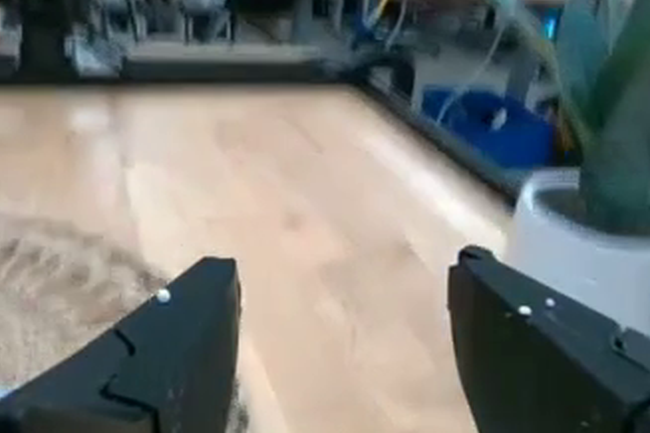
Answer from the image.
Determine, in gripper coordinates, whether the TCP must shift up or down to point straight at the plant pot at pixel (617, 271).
down
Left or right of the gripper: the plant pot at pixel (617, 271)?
right
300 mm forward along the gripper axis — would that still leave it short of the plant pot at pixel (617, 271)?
nope
